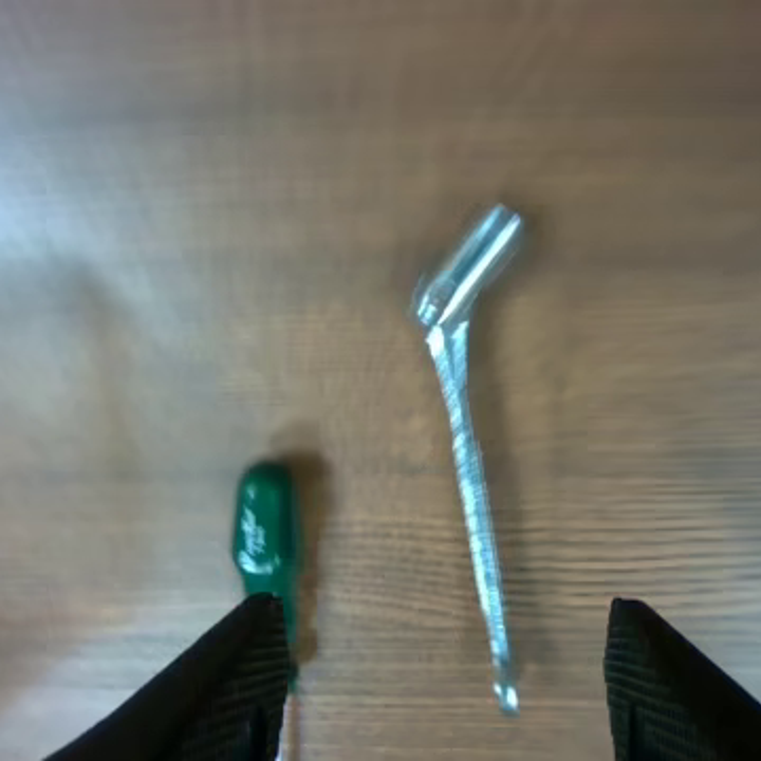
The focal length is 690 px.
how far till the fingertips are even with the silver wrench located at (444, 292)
Around 0.105 meters forward.
